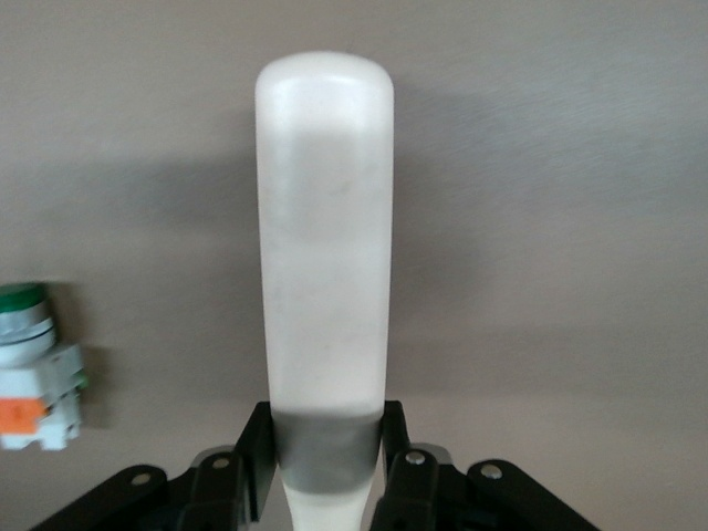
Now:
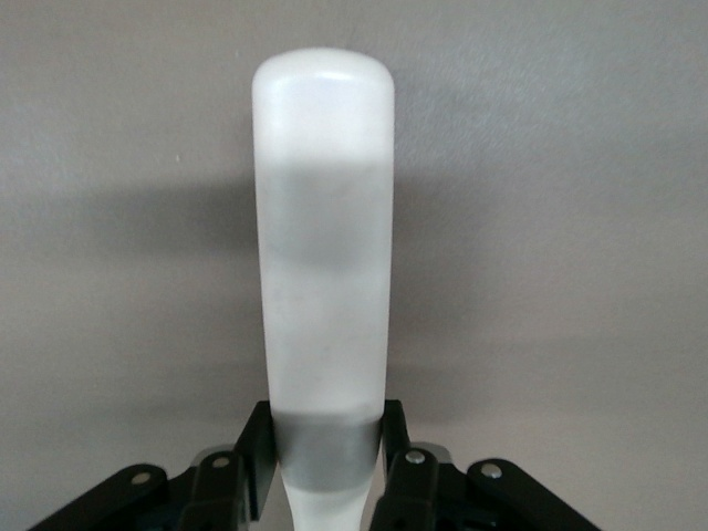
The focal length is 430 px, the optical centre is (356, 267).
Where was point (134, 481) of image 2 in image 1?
on the gripper
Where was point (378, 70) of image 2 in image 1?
moved
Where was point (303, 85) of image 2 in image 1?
moved
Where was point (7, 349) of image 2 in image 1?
[602, 450]
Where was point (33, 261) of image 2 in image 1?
[663, 380]
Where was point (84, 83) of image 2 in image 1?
out of view
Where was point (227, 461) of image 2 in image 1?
on the gripper
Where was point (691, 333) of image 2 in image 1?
out of view
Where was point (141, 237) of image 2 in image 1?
out of view
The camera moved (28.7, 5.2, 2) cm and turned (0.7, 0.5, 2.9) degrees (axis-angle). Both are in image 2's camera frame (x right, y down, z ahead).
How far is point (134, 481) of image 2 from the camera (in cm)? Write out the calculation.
In image 1: it moves with the camera, so can't triangulate
Depth ≈ 10.5 cm
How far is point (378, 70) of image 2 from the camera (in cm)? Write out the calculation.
In image 1: it moved, so can't triangulate
Depth ≈ 11.4 cm
